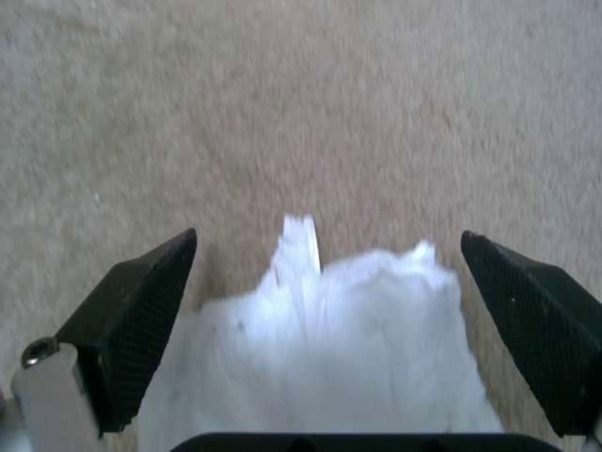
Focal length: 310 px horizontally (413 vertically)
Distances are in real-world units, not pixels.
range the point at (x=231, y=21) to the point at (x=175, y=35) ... 3 cm.
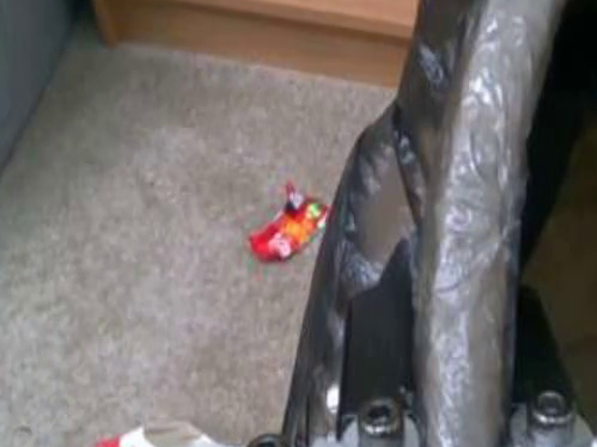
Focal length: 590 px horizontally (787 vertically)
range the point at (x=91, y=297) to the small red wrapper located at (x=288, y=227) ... 17 cm.
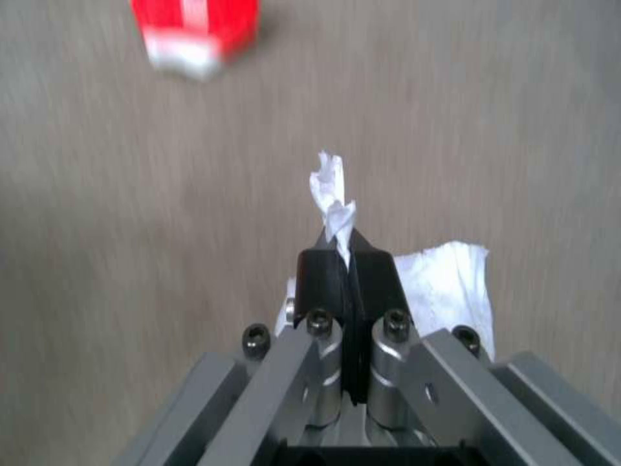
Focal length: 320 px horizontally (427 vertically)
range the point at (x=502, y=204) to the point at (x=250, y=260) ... 21 cm.
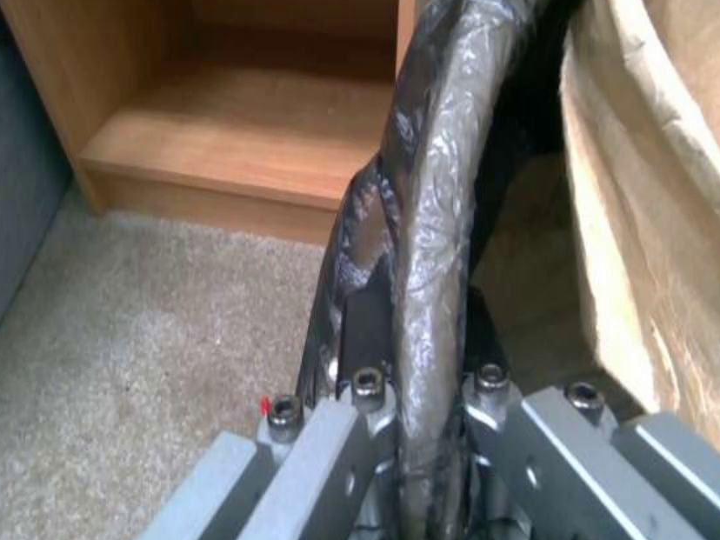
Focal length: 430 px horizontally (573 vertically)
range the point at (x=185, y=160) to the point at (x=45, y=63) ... 16 cm.
